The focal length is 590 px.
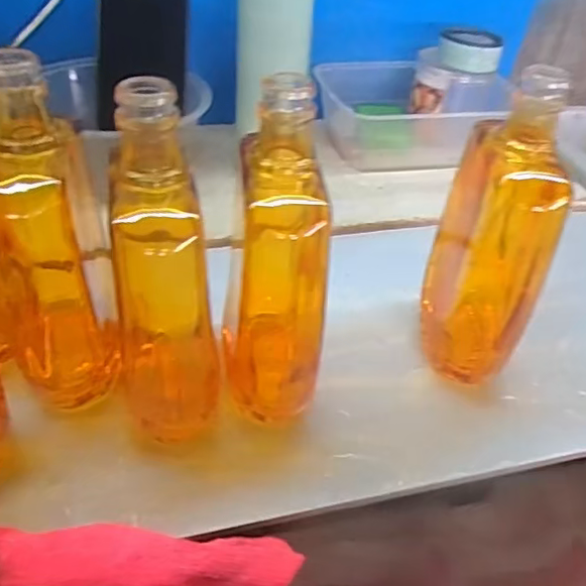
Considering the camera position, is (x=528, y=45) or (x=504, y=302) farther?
(x=528, y=45)

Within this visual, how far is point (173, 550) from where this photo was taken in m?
0.28

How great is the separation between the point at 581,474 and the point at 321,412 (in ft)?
0.88

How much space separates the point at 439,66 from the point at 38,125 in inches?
17.28

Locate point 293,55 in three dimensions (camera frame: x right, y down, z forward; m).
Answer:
(0.000, -0.205, 0.508)

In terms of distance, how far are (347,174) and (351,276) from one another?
15.1cm

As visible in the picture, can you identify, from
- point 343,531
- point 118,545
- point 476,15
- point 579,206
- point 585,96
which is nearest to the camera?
point 118,545

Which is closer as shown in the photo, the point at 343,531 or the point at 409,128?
the point at 343,531

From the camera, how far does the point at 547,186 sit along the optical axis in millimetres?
318

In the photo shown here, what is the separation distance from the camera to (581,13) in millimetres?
694

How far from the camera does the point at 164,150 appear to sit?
10.75 inches

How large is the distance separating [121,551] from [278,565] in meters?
0.07

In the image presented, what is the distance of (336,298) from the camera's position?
0.48 meters

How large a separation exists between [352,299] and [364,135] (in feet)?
0.78

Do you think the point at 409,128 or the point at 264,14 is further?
the point at 409,128

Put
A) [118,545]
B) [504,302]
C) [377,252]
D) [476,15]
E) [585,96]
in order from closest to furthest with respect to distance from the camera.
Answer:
[118,545] < [504,302] < [377,252] < [476,15] < [585,96]

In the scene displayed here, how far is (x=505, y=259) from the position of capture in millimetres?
340

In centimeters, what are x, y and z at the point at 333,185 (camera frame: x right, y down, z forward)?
(4.0, -10.6, 58.1)

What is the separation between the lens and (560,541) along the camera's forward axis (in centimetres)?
45.0

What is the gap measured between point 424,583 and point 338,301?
215mm

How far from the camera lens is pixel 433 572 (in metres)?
0.43

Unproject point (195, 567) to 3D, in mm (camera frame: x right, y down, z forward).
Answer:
(-45, 125, 274)

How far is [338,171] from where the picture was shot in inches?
23.58
